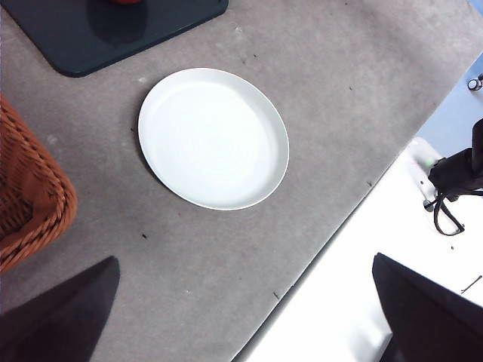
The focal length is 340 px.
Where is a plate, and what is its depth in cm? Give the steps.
Position in the image: (213, 137)
Endpoints: (149, 91), (277, 186)
Span in pixels = √((277 − 149)² + (186 − 91)²) = 159 px
True span ≈ 19.0 cm
Depth = focal length × true span / span in pixels = 340 × 19.0 / 159 = 40.6 cm
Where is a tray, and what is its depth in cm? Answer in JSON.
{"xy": [69, 38], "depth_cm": 39.3}
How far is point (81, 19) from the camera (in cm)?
40.8
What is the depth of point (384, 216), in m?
0.49
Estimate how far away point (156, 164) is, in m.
0.38
